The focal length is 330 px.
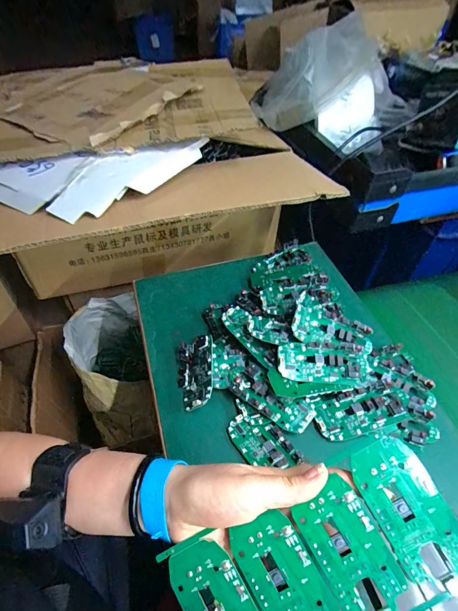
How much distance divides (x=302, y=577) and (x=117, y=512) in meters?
0.137

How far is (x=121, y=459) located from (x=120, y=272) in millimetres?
471

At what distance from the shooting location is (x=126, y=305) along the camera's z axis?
0.689m

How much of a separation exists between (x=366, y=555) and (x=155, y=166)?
1.569ft

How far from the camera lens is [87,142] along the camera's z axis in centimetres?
45.8

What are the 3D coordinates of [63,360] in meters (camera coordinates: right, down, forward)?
(-0.452, 0.160, 0.844)

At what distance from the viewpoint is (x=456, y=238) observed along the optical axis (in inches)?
28.34

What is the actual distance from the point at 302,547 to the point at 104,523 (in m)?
0.147

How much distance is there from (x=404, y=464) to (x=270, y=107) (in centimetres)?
61.8

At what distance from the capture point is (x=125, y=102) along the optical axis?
1.817 feet

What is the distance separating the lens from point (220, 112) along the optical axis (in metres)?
0.559

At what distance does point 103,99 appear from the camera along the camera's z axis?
0.551 meters

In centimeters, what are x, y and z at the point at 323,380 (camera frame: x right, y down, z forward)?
(10.0, 8.6, 35.0)

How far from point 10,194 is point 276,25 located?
4.290 ft

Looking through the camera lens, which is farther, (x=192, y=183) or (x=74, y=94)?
(x=74, y=94)

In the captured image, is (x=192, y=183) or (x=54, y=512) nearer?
(x=54, y=512)

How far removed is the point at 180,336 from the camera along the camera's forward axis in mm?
424

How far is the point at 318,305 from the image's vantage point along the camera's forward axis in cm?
41.3

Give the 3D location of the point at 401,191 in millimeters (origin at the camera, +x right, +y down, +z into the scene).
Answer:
(246, -151, 538)

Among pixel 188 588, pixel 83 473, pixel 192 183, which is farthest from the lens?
pixel 192 183

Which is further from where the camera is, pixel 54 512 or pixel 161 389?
pixel 161 389

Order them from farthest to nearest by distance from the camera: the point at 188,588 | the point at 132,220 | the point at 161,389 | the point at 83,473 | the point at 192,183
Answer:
the point at 192,183
the point at 132,220
the point at 161,389
the point at 83,473
the point at 188,588

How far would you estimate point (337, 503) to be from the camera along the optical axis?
8.11 inches
